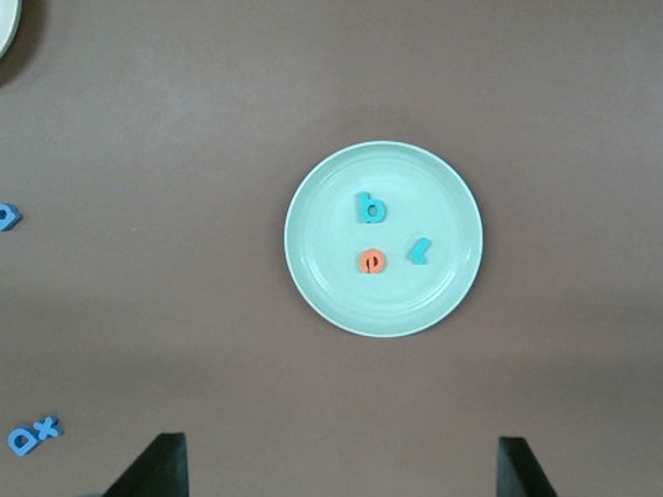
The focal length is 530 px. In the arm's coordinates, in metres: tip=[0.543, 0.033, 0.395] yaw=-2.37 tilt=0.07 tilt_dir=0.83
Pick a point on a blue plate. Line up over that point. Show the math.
Blue plate: at (383, 195)
Spot straight below the gripper: (393, 268)
Offset right in the picture ~ -0.011 m
Offset up in the picture ~ 0.075 m
Picture right, in the arm's axes = (cos(yaw), sin(yaw)) = (cos(-2.37), sin(-2.37)) = (-0.717, -0.697)
Picture up, in the arm's axes = (-sin(yaw), cos(yaw)) = (0.697, -0.717)
Move = offset right * picture right + offset up * picture up = -0.011 * (-0.717, -0.697) + 0.075 * (0.697, -0.717) = (0.060, -0.046) m
Target = tip + move = (0.543, 0.033) + (0.060, -0.046) = (0.603, -0.013) m
Distance to move = sqrt(0.060**2 + (-0.046)**2) = 0.076 m
Lined up before the move (within 0.02 m)? 0.076 >= 0.02, so no
